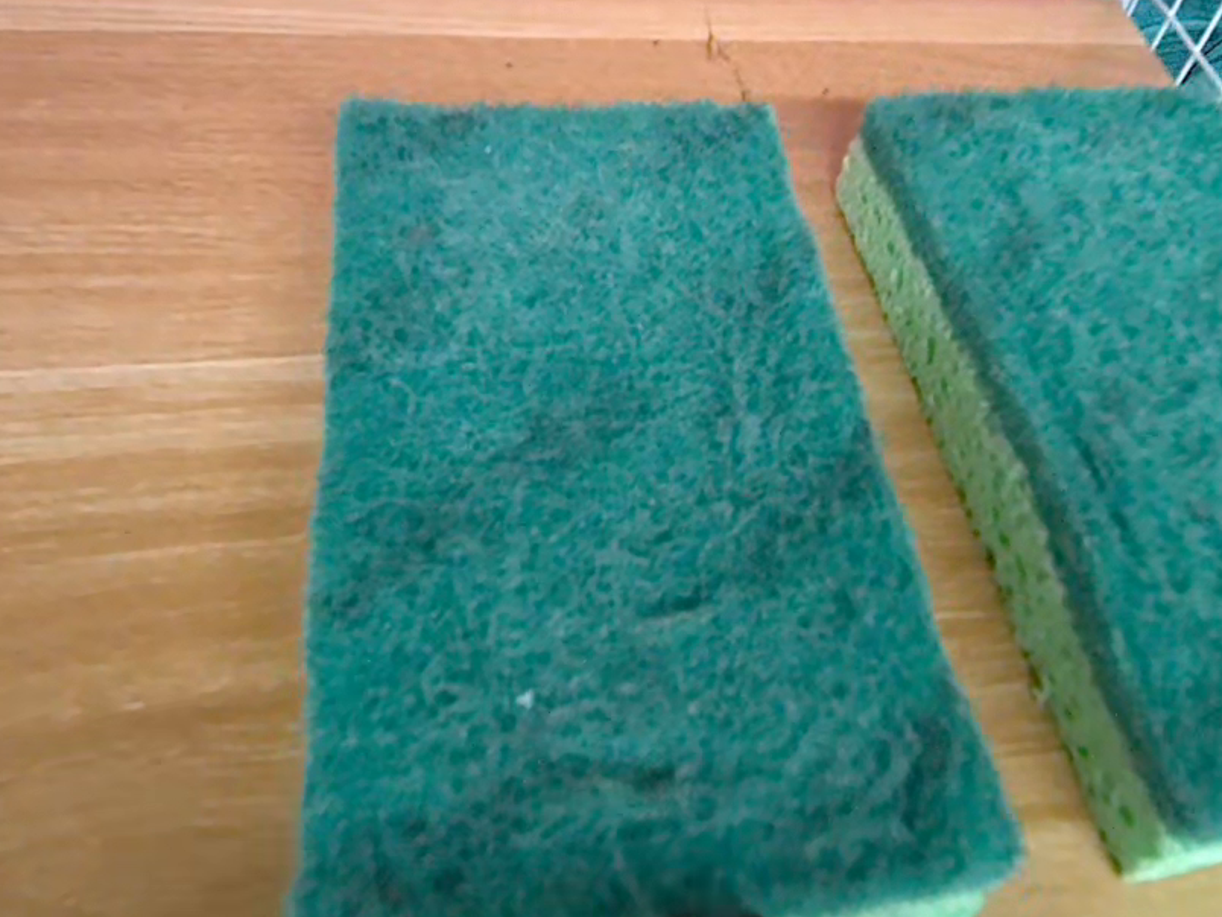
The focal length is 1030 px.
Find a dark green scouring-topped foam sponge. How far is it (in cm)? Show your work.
Location: (608, 516)
Edge pixels: (307, 576), (924, 576)
Size in pixels = 924 - 307 = 617 px
Actual size: about 7.0 cm
Distance = focal length * actual size / size in pixels = 1030 * 7.0 / 617 = 11.7 cm
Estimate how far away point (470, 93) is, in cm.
19.3
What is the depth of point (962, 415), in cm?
14.9
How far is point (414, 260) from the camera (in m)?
0.146
